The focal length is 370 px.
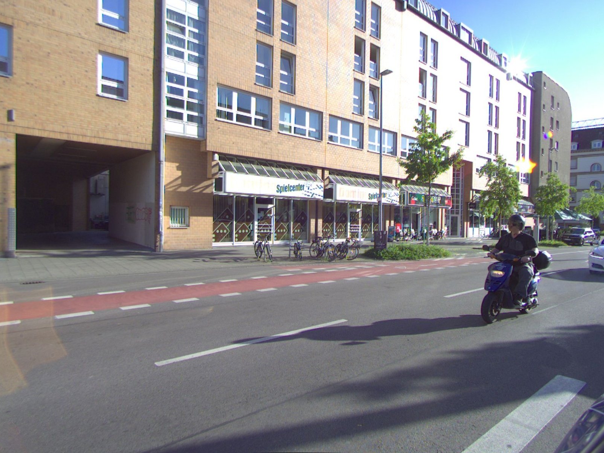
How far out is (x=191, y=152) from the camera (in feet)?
60.0

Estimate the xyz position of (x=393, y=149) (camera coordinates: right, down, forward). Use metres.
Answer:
(6.97, -5.59, 28.38)

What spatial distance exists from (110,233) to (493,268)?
72.0 ft

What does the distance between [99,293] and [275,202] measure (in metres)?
14.4

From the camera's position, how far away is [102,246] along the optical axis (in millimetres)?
16596

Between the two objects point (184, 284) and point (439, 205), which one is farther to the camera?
point (439, 205)

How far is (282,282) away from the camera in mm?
9665

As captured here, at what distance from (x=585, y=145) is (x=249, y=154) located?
3049 inches

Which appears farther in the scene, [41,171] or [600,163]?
[600,163]

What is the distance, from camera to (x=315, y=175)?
2306 centimetres

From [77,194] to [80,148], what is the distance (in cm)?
1425

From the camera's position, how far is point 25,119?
1347 centimetres

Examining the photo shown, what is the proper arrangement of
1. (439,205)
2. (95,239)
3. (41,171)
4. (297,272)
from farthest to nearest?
1. (439,205)
2. (41,171)
3. (95,239)
4. (297,272)

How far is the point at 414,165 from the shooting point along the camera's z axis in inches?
786

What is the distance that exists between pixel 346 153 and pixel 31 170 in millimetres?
22065

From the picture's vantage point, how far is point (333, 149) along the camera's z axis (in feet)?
77.7

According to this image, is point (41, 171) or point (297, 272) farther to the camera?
point (41, 171)

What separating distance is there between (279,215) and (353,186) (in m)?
5.39

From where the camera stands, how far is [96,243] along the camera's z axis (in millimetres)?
17931

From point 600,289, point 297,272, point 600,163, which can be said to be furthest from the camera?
point 600,163

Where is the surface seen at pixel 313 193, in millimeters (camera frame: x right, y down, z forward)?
(685, -1902, 22035)

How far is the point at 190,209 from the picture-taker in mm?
18345

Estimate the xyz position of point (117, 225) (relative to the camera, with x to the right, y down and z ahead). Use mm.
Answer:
(-10514, -69, 21316)
